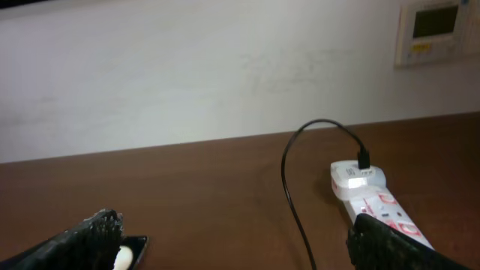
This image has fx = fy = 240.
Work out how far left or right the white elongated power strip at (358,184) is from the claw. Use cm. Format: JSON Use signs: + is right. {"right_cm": 17}
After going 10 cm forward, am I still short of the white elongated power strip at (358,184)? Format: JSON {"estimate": true}
